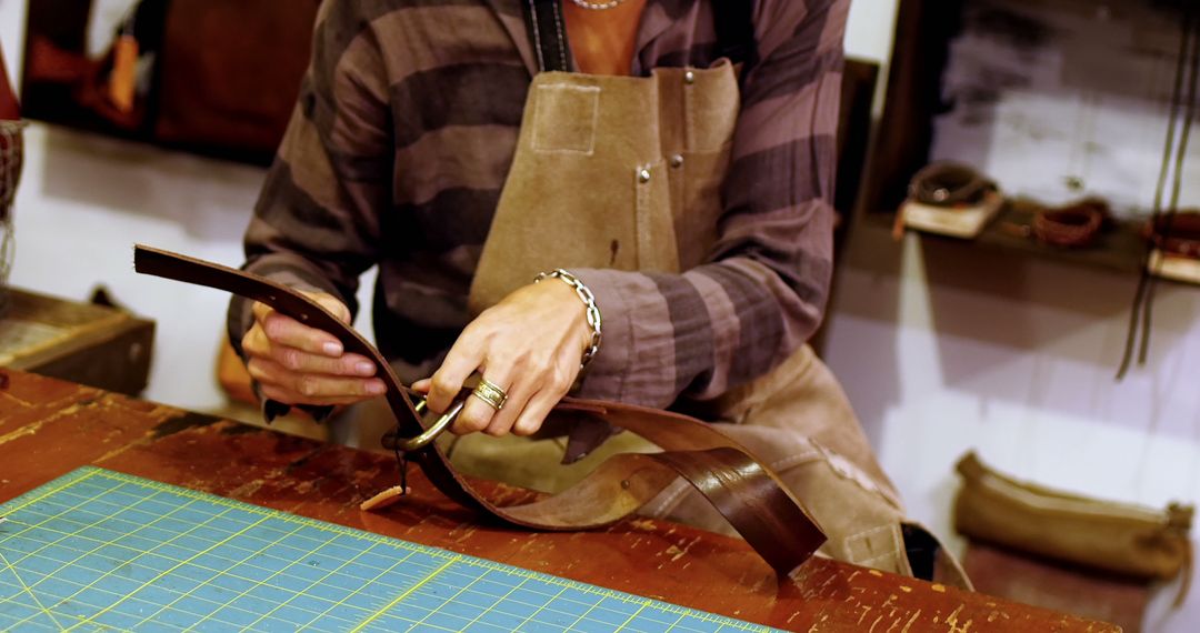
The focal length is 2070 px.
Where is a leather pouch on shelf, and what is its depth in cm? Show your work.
Pixel: (1071, 524)
Endpoints: (959, 498), (1189, 553)
Apparent size = sqrt((1189 - 959)**2 + (553 - 498)**2) = 236 px
Physical size ~ 26.5 cm
Depth = focal length * physical size / apparent size = 2070 * 26.5 / 236 = 232.4 cm
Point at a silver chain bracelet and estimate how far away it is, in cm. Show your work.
Pixel: (587, 302)
Endpoints: (561, 269), (599, 350)
Apparent size = sqrt((599 - 561)**2 + (350 - 269)**2) = 89 px
Physical size ~ 6.3 cm
Depth = focal length * physical size / apparent size = 2070 * 6.3 / 89 = 146.5 cm
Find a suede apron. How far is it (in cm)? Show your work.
Pixel: (668, 222)
Endpoints: (535, 78), (858, 563)
Apparent size = sqrt((858 - 535)**2 + (563 - 78)**2) = 583 px
Physical size ~ 45.8 cm
Depth = focal length * physical size / apparent size = 2070 * 45.8 / 583 = 162.6 cm
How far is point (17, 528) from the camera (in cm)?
129.1
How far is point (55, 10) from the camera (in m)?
2.63
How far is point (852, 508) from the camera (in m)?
1.56
